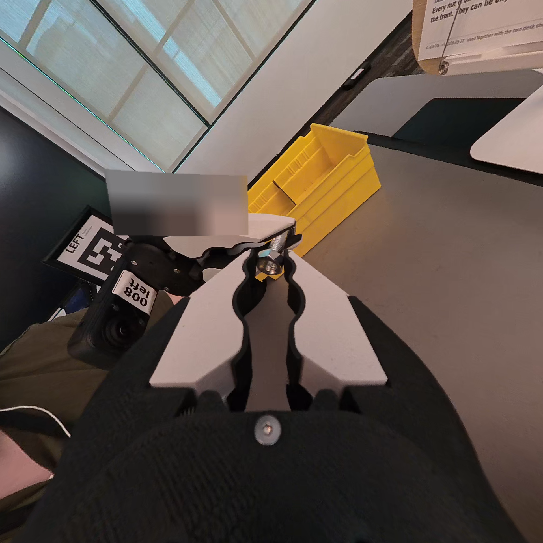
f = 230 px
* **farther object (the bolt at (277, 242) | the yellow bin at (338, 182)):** The yellow bin
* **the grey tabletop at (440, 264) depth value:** 28.4 centimeters
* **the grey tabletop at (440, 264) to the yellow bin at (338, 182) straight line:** 19.3 centimeters
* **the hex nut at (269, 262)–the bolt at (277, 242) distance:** 1.6 centimeters
